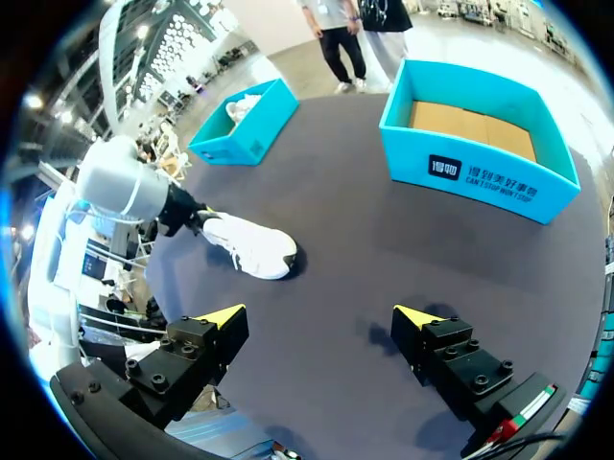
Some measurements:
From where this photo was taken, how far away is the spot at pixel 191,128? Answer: 3881 millimetres
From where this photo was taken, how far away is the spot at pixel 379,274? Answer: 334 millimetres
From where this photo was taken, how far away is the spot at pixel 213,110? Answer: 3525 millimetres
